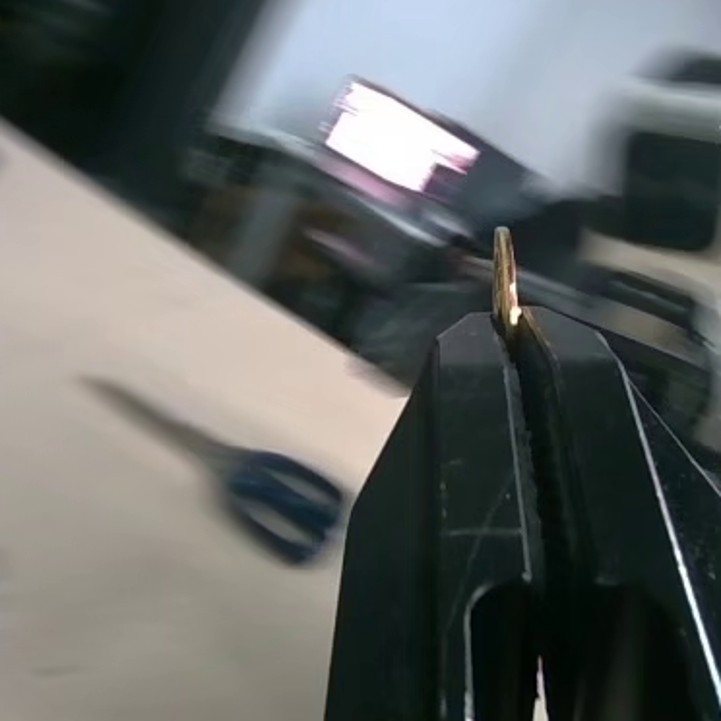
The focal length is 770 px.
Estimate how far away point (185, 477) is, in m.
0.41
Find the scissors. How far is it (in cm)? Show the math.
Position in the image: (283, 502)
Edge pixels: (98, 381), (330, 535)
Size in the image = √((330 − 98)² + (535 − 381)²) = 278 px
Physical size ≈ 15.9 cm
Depth = focal length × physical size ÷ size in the image = 770 × 15.9 ÷ 278 = 44.0 cm
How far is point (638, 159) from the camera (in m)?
0.22
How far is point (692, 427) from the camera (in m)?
0.20
